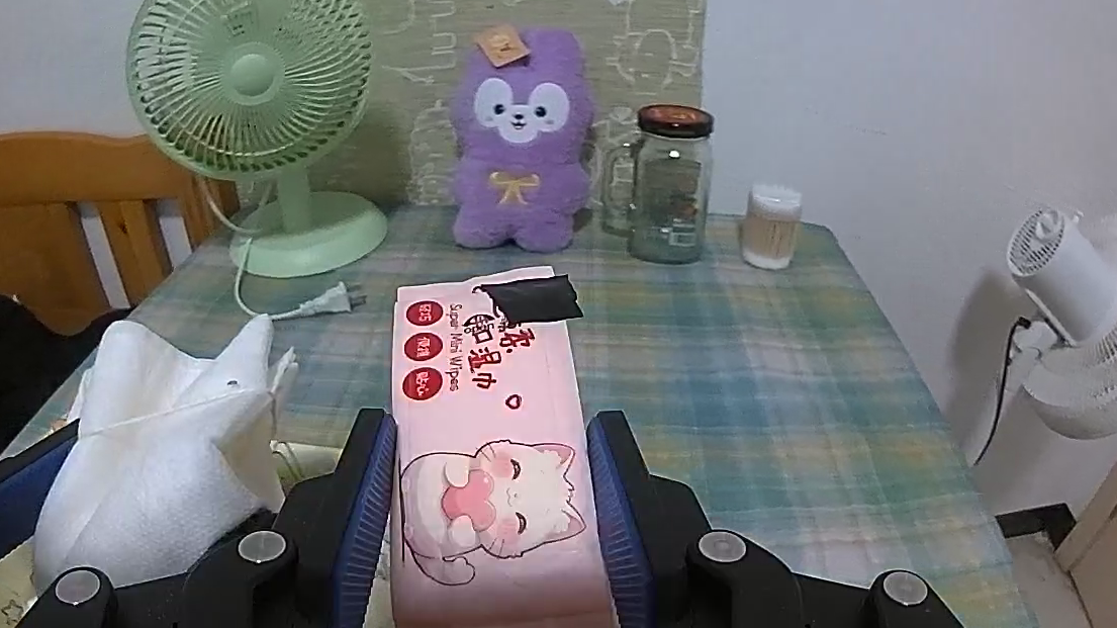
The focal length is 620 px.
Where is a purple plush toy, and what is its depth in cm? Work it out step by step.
Pixel: (517, 153)
Edges: (522, 249), (524, 31)
Span in pixels = √((524 − 522)² + (249 − 31)²) = 218 px
Physical span ≈ 22.1 cm
Depth = focal length × physical span / span in pixels = 620 × 22.1 / 218 = 62.9 cm
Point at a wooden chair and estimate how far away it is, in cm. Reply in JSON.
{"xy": [29, 204], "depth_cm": 77.7}
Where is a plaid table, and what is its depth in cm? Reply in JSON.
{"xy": [779, 385], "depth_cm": 42.5}
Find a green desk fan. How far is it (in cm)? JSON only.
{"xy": [254, 92], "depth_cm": 46.0}
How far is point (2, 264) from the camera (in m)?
0.855
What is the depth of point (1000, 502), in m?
0.861
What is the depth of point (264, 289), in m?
0.570
